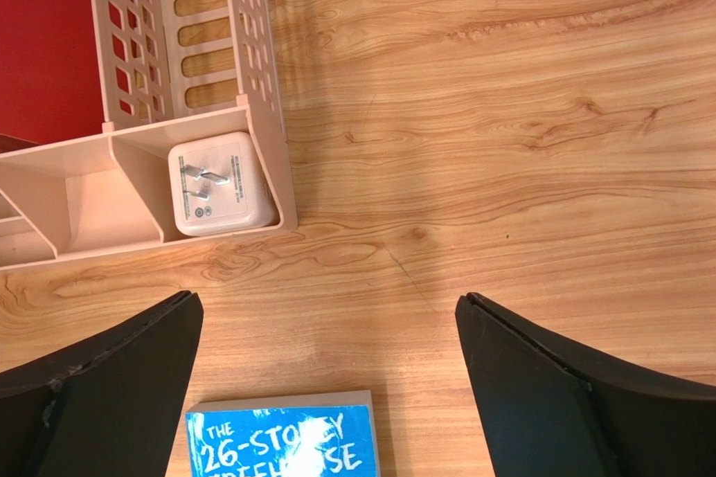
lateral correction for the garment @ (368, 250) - garment not found
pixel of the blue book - (285, 457)
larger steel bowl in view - N
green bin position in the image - not in view
